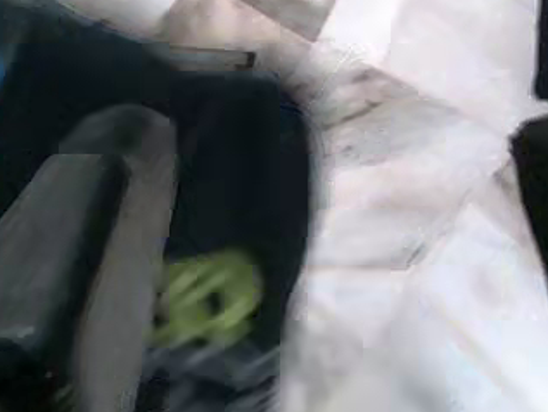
Give the depth of the surface at (120, 158) relative to the camera. Answer: It's about 7.8 centimetres away.
Give the depth of the surface at (412, 116) relative to the camera. Answer: It's about 94.3 centimetres away.
Give the depth of the surface at (320, 57) relative to the camera. Answer: It's about 104.5 centimetres away.
Give the depth of the surface at (472, 303) relative to the camera. Answer: It's about 82.2 centimetres away.
Give the depth of the surface at (142, 307) relative to the camera. Answer: It's about 8.1 centimetres away.
Give the depth of the surface at (268, 35) relative to the camera. Answer: It's about 110.3 centimetres away.
